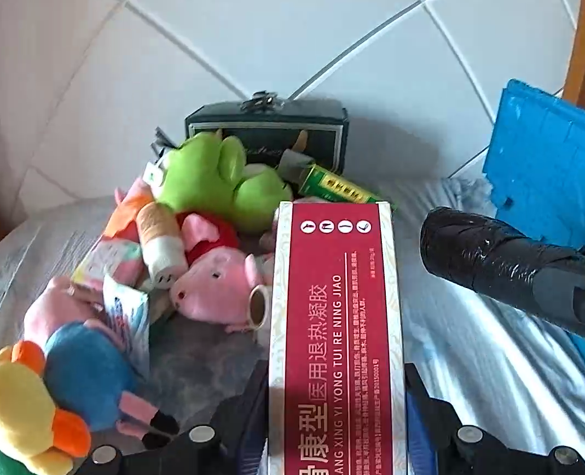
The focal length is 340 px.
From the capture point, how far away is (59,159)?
0.616 m

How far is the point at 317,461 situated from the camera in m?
0.083

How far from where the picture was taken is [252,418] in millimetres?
81

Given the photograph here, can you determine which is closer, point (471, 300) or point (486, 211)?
point (471, 300)

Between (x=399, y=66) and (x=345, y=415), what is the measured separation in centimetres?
70.6

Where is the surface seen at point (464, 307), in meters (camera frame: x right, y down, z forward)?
(0.235, 0.092, 0.412)

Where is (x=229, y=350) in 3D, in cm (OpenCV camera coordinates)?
(-7.4, 12.6, 36.2)

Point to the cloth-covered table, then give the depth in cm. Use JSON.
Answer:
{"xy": [497, 379], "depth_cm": 31.4}

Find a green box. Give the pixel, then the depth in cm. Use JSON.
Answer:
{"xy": [339, 188], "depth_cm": 52.0}

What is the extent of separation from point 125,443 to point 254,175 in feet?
1.223

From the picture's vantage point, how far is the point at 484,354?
0.346 meters

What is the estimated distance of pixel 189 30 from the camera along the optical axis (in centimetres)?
53.5

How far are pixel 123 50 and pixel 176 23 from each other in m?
0.114

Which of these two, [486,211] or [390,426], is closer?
[390,426]

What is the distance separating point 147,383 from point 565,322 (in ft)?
1.217

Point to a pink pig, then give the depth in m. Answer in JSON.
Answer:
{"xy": [218, 287], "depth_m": 0.339}

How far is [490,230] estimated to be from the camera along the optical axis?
124 mm

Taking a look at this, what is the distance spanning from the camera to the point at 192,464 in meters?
0.061

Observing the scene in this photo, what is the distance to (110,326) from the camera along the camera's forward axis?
325 mm

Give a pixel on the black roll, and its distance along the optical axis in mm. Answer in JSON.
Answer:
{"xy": [475, 254], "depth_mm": 125}

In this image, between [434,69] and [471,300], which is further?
[434,69]

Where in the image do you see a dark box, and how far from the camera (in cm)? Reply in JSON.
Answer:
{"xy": [273, 134], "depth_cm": 52.8}
